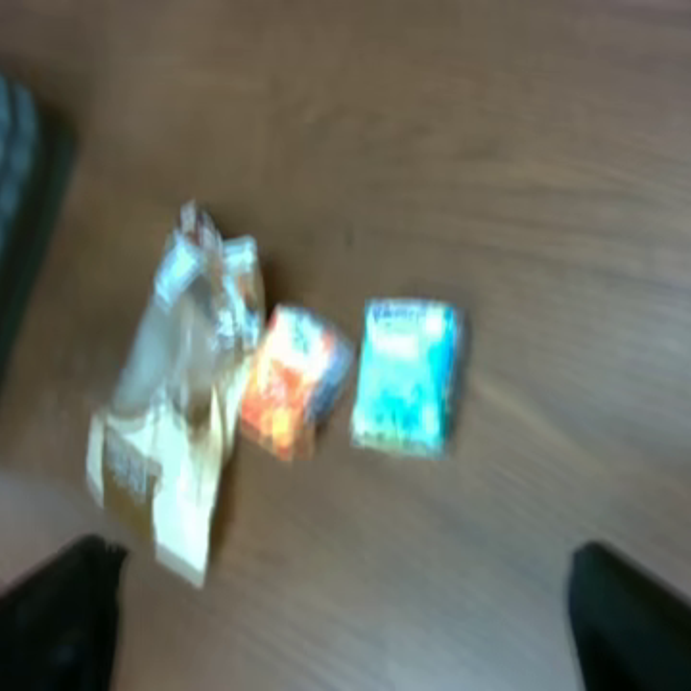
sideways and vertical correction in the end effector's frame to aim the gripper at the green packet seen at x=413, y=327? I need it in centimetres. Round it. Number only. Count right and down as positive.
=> 3, 6
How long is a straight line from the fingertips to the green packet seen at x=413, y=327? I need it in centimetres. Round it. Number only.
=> 25
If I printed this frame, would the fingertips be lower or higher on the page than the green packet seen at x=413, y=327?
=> lower
